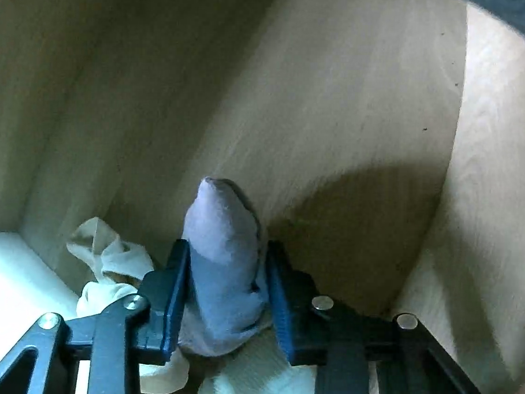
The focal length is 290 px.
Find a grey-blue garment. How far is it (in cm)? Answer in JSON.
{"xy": [227, 301], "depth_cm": 9.5}
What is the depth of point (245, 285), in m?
0.096
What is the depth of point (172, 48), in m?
0.157
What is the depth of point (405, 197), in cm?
12.4
